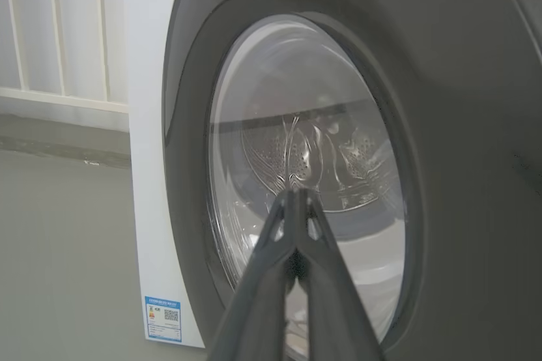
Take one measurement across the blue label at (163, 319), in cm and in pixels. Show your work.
True size ≈ 7.0 cm
Endpoints: (144, 319), (182, 319)
Size in pixels = 182 − 144 = 38 px
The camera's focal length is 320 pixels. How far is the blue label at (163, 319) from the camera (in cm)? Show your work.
Distance from the camera = focal length × true size ÷ size in pixels = 320 × 7.0 ÷ 38 = 58.9 cm
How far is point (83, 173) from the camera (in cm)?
110.5
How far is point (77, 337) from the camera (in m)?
0.595
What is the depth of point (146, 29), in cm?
39.6
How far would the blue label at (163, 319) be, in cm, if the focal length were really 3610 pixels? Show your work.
Distance from the camera = focal length × true size ÷ size in pixels = 3610 × 7.0 ÷ 38 = 665.0 cm
